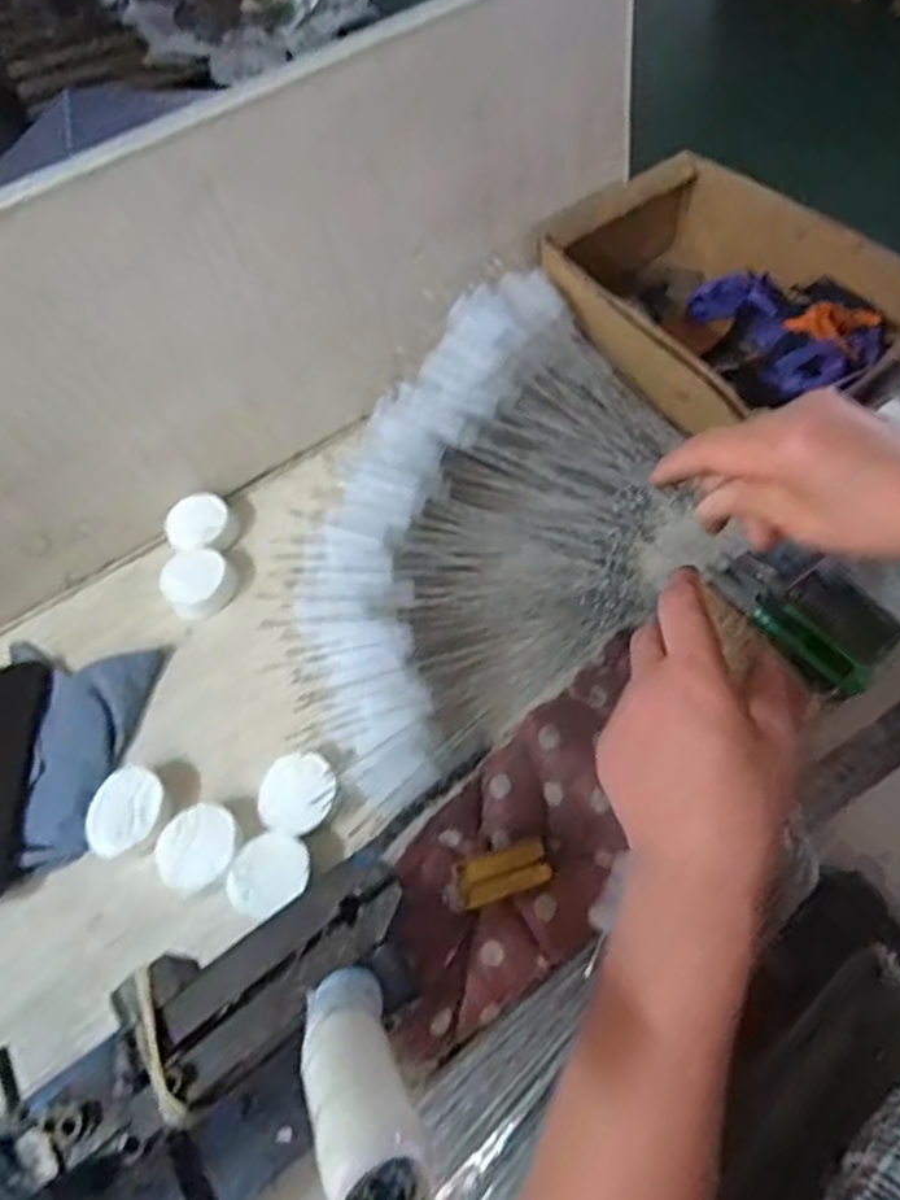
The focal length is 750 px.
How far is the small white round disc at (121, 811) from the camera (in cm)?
46.5
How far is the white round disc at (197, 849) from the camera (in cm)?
45.1
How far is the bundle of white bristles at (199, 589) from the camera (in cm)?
55.7
